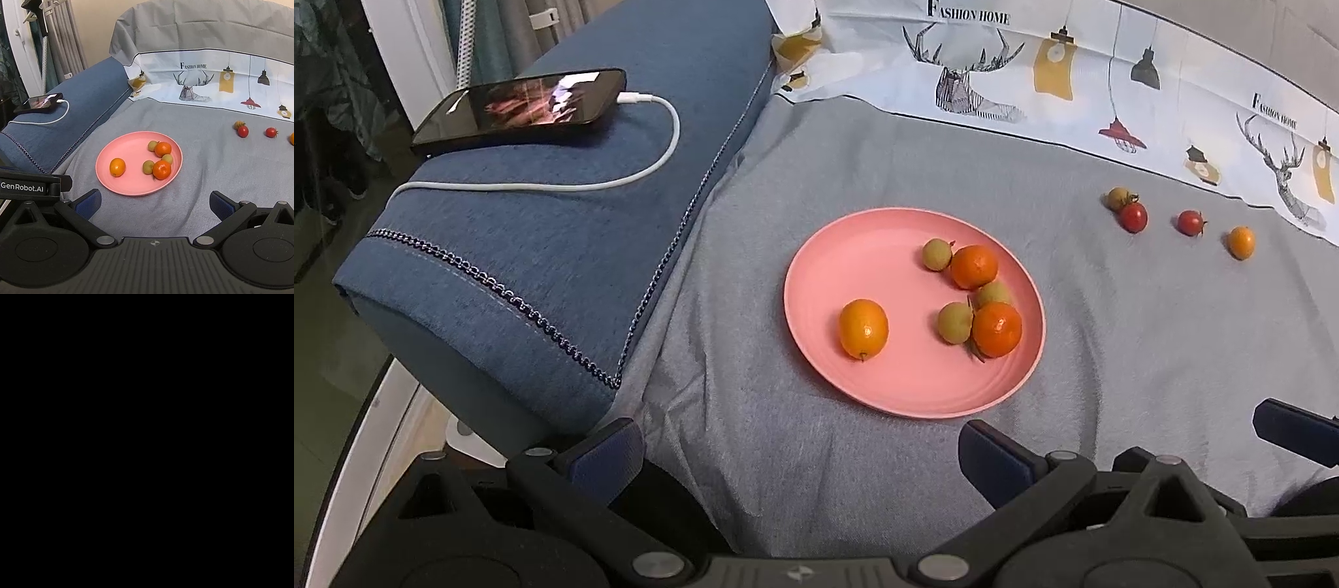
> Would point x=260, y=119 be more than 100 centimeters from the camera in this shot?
no
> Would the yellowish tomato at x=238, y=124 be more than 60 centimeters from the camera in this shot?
no
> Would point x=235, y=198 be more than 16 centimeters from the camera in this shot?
yes
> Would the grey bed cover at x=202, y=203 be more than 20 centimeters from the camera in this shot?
yes
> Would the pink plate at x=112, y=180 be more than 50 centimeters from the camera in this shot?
no
